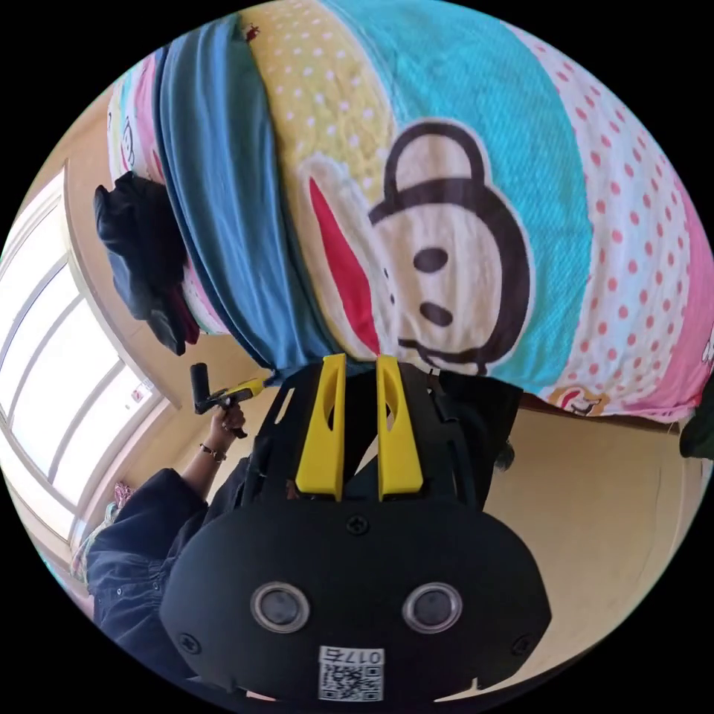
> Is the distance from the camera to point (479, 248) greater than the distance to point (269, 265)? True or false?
False
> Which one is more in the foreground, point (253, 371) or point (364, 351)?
Point (364, 351)
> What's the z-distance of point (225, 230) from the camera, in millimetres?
157 mm
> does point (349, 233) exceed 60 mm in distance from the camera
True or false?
True
